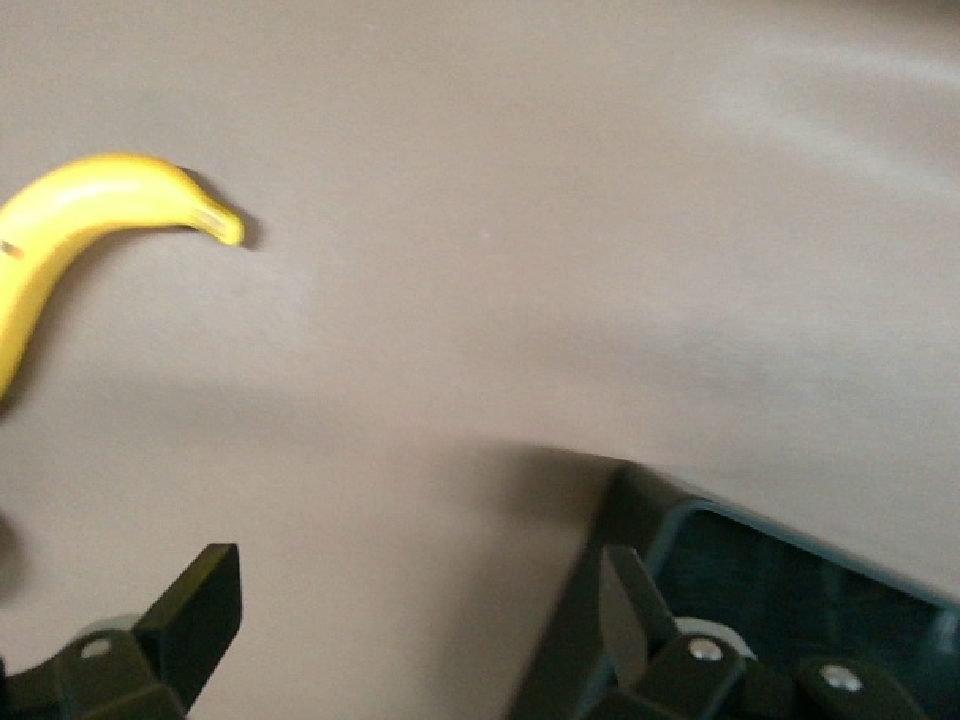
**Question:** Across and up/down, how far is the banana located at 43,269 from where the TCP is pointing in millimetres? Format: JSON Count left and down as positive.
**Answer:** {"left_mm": 204, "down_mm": -89}

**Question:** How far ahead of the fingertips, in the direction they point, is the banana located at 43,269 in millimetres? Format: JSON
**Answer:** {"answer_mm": 156}

